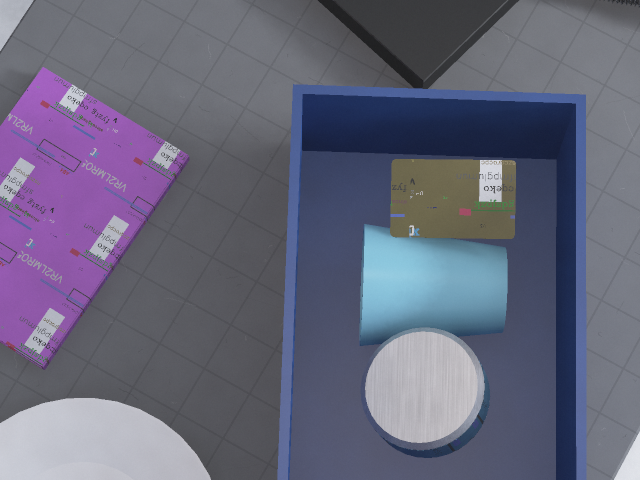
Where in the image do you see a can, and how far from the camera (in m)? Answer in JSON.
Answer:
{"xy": [425, 392], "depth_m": 1.476}

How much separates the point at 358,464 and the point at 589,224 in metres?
0.246

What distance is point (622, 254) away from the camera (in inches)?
62.56

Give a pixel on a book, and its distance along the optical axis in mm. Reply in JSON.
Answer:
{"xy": [69, 207], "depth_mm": 1584}

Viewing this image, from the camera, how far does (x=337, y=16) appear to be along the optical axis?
1.636m

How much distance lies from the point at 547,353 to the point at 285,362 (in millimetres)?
223

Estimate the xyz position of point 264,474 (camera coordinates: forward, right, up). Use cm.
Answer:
(153.9, -3.9, -16.5)

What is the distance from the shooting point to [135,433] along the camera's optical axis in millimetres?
1532

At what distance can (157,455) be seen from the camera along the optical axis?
152.9cm

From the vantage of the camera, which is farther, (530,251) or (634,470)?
(634,470)

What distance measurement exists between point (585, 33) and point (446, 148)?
5.76 inches

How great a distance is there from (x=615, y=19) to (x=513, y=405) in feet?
1.011

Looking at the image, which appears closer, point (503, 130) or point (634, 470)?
point (503, 130)

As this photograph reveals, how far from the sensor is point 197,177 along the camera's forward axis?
5.259ft

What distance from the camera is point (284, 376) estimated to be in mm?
1437

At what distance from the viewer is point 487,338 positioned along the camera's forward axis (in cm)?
156.7

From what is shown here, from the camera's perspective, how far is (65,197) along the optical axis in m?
1.587

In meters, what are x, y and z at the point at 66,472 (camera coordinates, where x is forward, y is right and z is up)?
(1.534, -0.177, -0.163)

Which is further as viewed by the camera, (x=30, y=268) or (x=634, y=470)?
(x=634, y=470)
